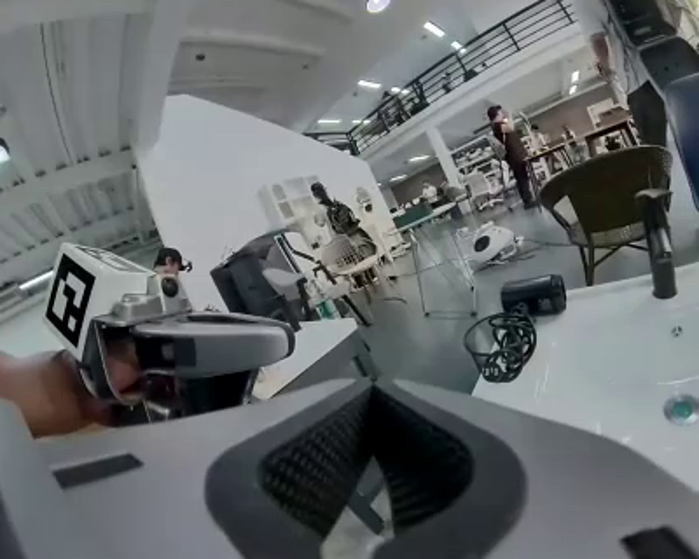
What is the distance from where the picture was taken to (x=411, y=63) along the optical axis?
17.887 ft

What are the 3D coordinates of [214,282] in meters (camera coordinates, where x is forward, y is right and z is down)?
(2.287, -1.219, 0.040)

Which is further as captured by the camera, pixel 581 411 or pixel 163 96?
pixel 163 96

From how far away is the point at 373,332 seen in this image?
78.84 inches

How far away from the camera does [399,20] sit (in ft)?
14.15

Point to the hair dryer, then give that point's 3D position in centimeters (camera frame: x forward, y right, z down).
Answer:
(532,294), at (41.7, 33.0, 3.4)

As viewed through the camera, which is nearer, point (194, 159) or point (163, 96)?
point (163, 96)

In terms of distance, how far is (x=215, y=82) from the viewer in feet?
16.42

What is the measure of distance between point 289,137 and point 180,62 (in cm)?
315.2

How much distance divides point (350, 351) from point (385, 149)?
6.66m

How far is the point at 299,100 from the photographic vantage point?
6.57 meters

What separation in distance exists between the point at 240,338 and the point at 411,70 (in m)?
7.97

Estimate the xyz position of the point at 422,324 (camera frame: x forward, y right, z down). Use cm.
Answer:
(175.1, 48.8, 31.0)

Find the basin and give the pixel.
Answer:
(692,372)

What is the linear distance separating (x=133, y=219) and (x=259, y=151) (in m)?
2.31

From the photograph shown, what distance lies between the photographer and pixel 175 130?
97.40 inches

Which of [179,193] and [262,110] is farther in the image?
[262,110]

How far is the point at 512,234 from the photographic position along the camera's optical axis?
6.342 ft

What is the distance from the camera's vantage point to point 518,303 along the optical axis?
0.44 m
